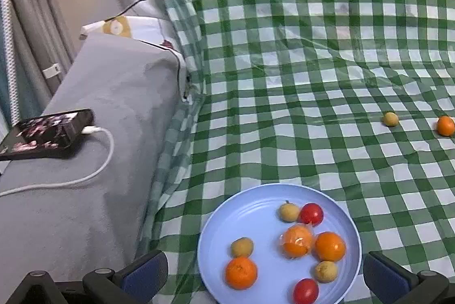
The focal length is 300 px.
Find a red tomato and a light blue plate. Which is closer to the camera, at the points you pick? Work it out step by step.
Red tomato: pixel (306, 291), depth ≈ 31.1 cm
Light blue plate: pixel (250, 214), depth ≈ 40.8 cm
Depths: 31.1 < 40.8
Closer: red tomato
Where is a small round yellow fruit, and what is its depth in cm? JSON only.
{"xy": [240, 247], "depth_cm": 35.7}
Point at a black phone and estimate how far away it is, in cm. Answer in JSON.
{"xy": [56, 135], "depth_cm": 29.7}
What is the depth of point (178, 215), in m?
0.41
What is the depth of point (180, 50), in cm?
55.5
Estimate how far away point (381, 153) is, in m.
0.49
